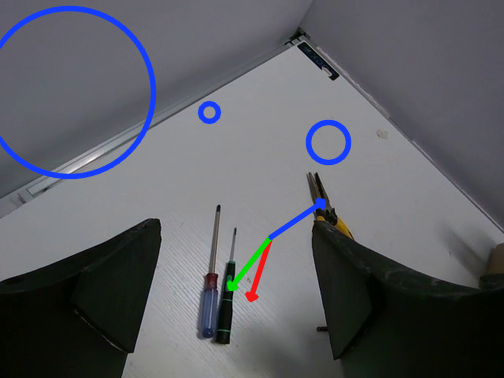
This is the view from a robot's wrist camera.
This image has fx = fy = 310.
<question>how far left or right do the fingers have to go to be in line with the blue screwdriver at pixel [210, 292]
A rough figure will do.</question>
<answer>Left: 38 millimetres.</answer>
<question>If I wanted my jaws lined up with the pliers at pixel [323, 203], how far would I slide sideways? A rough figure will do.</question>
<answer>Right: 127 millimetres.</answer>
